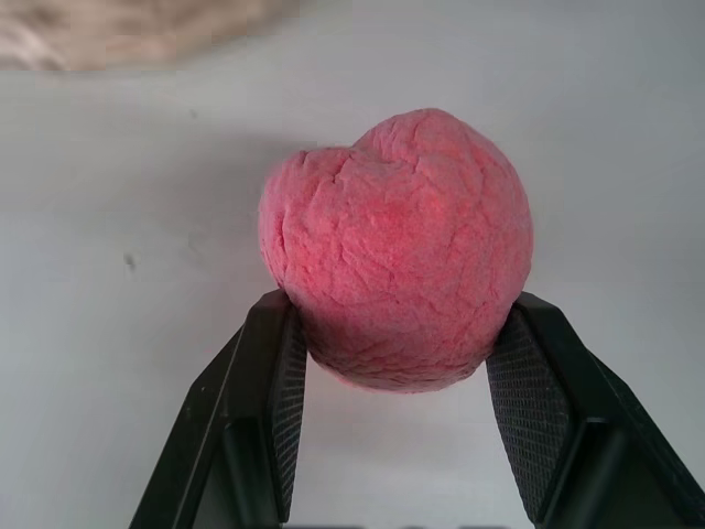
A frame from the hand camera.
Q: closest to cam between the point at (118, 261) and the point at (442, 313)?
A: point at (442, 313)
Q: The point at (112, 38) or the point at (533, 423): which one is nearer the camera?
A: point at (533, 423)
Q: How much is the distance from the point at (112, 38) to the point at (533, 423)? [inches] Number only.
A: 6.4
